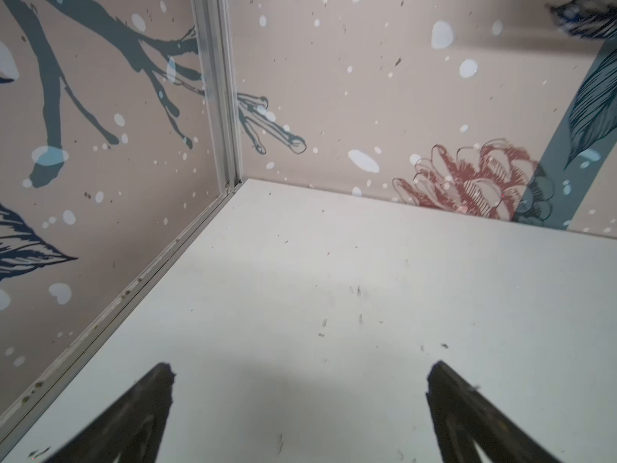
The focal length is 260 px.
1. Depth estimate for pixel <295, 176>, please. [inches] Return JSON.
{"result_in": 21.3}
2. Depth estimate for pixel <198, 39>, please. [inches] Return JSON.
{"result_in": 16.0}
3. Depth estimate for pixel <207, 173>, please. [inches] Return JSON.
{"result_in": 19.7}
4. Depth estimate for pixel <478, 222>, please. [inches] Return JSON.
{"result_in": 17.5}
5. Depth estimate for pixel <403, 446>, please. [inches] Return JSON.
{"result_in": 8.0}
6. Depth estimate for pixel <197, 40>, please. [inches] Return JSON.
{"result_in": 15.9}
